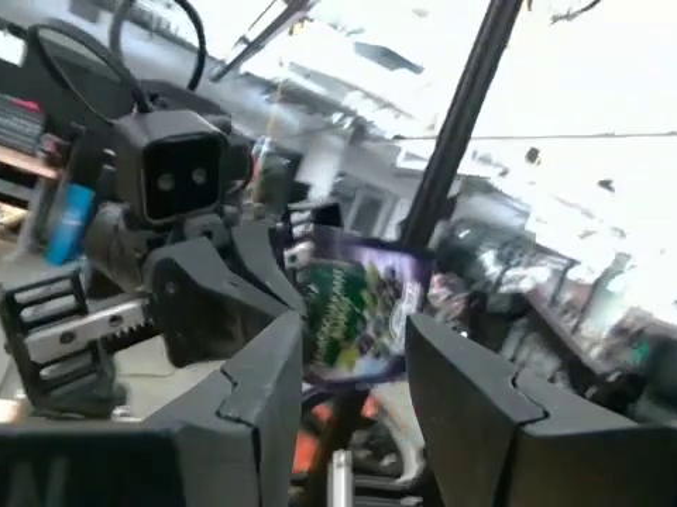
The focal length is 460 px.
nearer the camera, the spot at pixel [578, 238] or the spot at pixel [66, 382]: The spot at pixel [66, 382]
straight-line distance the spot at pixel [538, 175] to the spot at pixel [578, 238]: 0.7 m
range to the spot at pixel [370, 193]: 4.7 m
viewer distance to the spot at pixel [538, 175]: 4.2 m
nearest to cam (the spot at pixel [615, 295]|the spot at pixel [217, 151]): The spot at pixel [217, 151]
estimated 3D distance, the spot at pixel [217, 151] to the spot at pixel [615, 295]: 4.6 m
